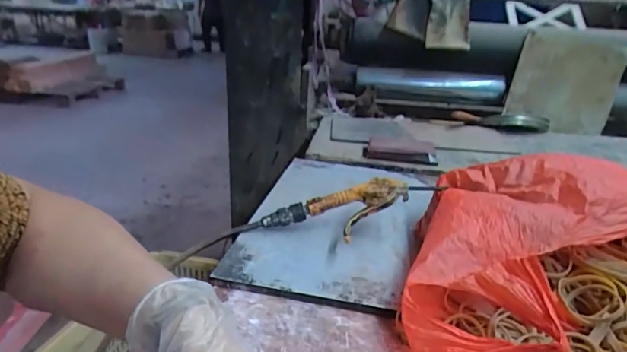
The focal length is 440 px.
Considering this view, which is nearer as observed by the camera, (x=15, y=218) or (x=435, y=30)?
(x=15, y=218)

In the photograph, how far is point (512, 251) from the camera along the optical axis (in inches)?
17.50

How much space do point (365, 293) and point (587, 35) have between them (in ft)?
3.75

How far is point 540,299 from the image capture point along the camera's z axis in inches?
14.23

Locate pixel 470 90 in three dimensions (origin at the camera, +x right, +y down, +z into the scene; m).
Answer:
(0.469, -0.257, 1.314)

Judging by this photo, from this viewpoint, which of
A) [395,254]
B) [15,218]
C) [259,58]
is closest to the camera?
[15,218]

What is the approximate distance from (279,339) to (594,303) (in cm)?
31.3

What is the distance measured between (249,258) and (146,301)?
0.798 feet

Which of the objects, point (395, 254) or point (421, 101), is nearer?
point (395, 254)

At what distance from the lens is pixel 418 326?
391 millimetres

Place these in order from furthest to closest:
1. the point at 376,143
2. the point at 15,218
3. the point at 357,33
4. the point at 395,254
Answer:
the point at 357,33
the point at 376,143
the point at 395,254
the point at 15,218

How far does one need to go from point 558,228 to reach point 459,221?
96 mm

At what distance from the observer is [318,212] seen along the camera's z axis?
58.8 centimetres

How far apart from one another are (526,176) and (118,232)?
46.7 centimetres

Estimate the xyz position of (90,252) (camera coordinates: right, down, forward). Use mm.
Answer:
(-156, 54, 306)

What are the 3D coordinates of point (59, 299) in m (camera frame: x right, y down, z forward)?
(-0.179, 0.087, 0.309)

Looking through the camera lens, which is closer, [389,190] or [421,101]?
[389,190]

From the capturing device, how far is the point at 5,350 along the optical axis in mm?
1160

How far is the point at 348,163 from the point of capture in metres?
0.84

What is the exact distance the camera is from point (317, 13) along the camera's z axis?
3.553 feet

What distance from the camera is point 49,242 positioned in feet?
1.02

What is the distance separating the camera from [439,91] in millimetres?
1333

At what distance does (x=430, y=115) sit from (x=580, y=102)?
42.4 centimetres
